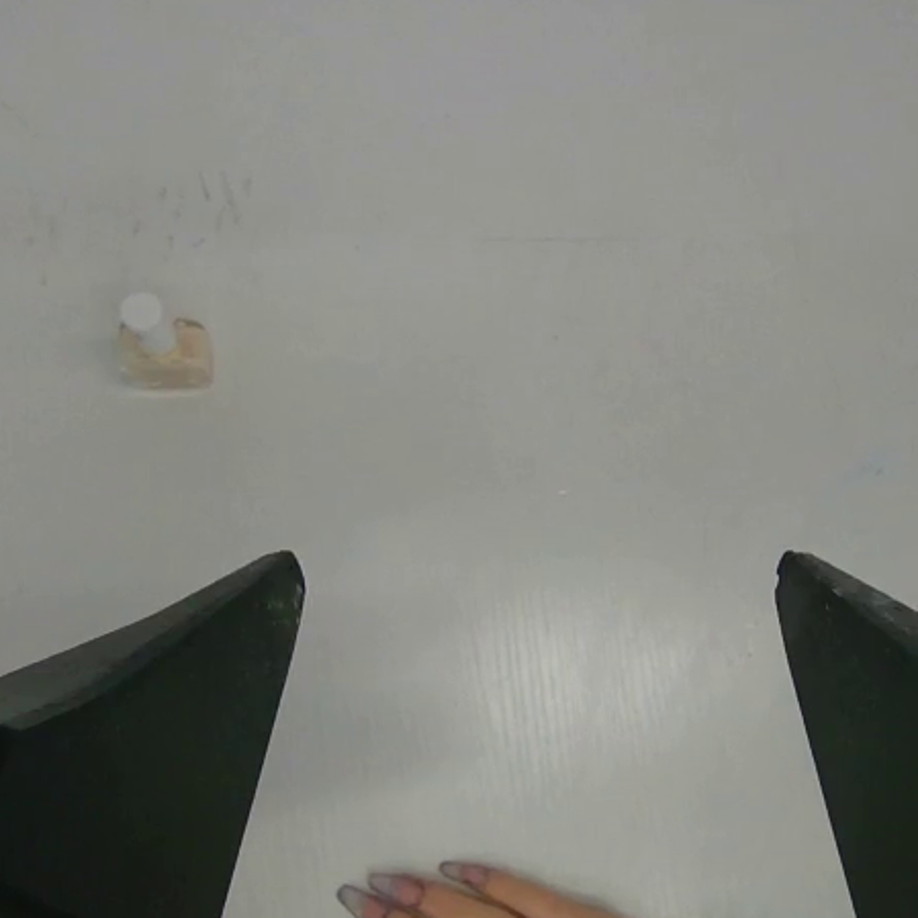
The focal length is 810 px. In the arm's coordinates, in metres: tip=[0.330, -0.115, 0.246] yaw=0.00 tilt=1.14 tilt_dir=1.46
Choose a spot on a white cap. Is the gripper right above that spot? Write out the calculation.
White cap: pixel (144, 317)
Spot straight below the gripper: (423, 630)
Gap right in the image ≈ -0.120 m
Gap up in the image ≈ 0.116 m
Image right, in the arm's axes = (cos(yaw), sin(yaw)) = (cos(0.00), sin(0.00)) = (1.000, 0.000)
Image up, in the arm's axes = (-sin(yaw), cos(yaw)) = (0.000, 1.000)
Move = gap right × image right + gap up × image up = -0.120 × (1.000, 0.000) + 0.116 × (0.000, 1.000) = (-0.120, 0.116) m
Goal = tip + move = (0.330, -0.115) + (-0.120, 0.116) = (0.210, 0.001) m
Distance to move = √((-0.120)² + 0.116²) = 0.167 m
Lined up (within 0.02 m)? 0.167 ≥ 0.02, so no
